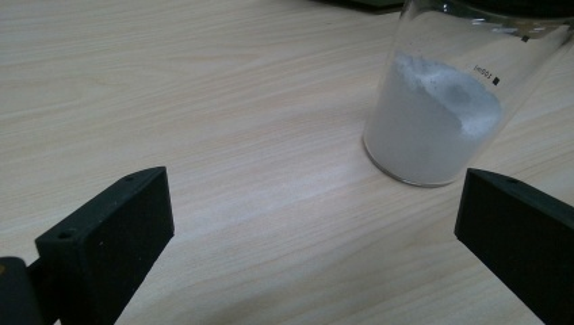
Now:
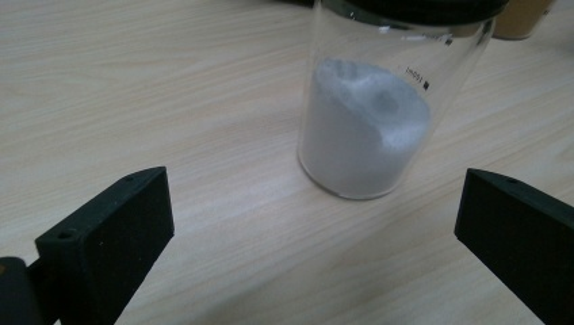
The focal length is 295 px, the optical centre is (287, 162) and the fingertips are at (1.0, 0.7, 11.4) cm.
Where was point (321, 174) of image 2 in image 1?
[389, 161]
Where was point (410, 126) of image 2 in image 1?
[483, 117]
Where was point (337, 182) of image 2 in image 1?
[406, 169]
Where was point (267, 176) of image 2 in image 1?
[334, 163]
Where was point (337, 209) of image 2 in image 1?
[403, 195]
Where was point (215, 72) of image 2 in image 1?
[276, 67]
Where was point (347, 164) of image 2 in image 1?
[414, 151]
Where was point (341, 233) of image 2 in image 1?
[403, 219]
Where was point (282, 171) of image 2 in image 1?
[349, 159]
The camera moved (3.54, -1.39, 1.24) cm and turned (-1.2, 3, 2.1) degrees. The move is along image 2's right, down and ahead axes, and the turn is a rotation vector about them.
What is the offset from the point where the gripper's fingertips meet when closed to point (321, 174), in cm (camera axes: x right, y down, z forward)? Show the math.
In image 1: (389, 161)
Lens distortion: small
With the camera's turn undone = (389, 161) rotated by (1.2, -3, -2.1) degrees = (372, 151)
Disparity in x = 372 - 321 = 51 px
Pixels from centre = 372 - 287 = 85 px
Depth = (focal length * move right - pixels from centre * move ahead) / disparity = (295 * 3.54 - 85 * 1.24) / 51 = (1044.3 - 105.4) / 51 = 938.9 / 51 = 18.4 cm
Right of the camera = (x - centre x) * depth / focal length = (321 - 287) * 18.4 / 295 = 2.1 cm
Down from the camera = (y - centre y) * depth / focal length = (174 - 162) * 18.4 / 295 = 0.7 cm
From the fingertips = (right, down, depth) - fingertips = (2.1, 0.7, 18.4) - (1.0, 0.7, 11.4) = (1.1, 0.0, 7.0) cm
Is that point where the fingertips would close? no
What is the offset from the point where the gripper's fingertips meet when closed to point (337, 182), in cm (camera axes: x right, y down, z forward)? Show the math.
In image 1: (406, 169)
Lens distortion: small
With the camera's turn undone = (406, 169) rotated by (1.2, -3, -2.1) degrees = (388, 159)
Disparity in x = 388 - 337 = 51 px
Pixels from centre = 388 - 287 = 101 px
Depth = (focal length * move right - pixels from centre * move ahead) / disparity = (295 * 3.54 - 101 * 1.24) / 51 = (1044.3 - 125.24) / 51 = 919.06 / 51 = 18.0 cm
Right of the camera = (x - centre x) * depth / focal length = (337 - 287) * 18.0 / 295 = 3.1 cm
Down from the camera = (y - centre y) * depth / focal length = (182 - 162) * 18.0 / 295 = 1.2 cm
From the fingertips = (right, down, depth) - fingertips = (3.1, 1.2, 18.0) - (1.0, 0.7, 11.4) = (2.1, 0.5, 6.6) cm
Is that point where the fingertips would close? no
